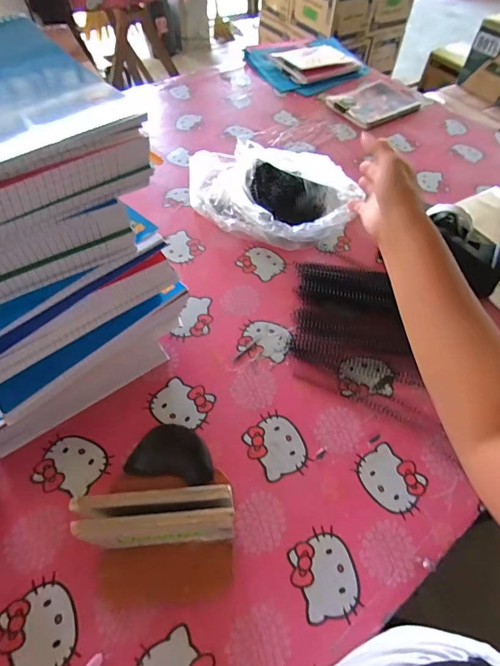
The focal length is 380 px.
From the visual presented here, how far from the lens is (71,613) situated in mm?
398

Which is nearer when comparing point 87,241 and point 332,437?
point 87,241

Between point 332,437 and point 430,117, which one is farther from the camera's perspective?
point 430,117

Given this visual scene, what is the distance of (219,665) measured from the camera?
380 millimetres

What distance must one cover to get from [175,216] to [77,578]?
0.60m

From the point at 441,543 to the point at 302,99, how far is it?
1.07 m

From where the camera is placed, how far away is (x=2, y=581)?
1.335 ft

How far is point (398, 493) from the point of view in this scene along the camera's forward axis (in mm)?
476

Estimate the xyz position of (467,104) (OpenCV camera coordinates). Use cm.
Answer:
(102.0, -107.1, 176.2)

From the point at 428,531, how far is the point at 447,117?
3.364 feet

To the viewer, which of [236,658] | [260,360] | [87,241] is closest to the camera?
[87,241]

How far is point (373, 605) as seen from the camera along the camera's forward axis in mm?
411

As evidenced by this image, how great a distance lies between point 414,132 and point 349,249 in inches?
19.10

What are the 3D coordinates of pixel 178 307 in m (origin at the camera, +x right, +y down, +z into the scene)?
(-0.099, -0.036, 0.522)

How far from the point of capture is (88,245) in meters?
0.34

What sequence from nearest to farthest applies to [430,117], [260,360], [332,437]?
[332,437], [260,360], [430,117]

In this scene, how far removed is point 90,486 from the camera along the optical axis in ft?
1.52

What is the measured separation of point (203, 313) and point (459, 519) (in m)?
0.45

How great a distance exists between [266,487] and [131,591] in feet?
0.60

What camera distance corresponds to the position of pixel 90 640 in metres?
0.39

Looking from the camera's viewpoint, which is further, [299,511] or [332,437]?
[332,437]

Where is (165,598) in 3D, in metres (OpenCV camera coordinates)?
(-0.091, 0.284, 0.402)

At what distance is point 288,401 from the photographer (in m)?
0.54
